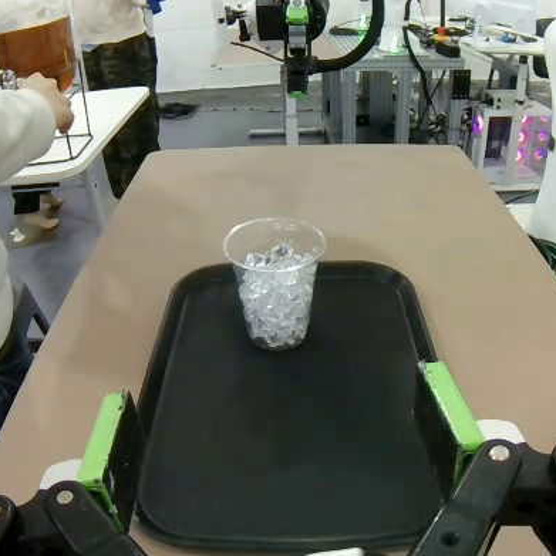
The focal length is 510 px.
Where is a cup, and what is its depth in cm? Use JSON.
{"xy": [273, 286], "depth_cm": 43.3}
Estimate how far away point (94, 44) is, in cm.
208.8
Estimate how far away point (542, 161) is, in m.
2.72
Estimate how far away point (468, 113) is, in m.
2.57
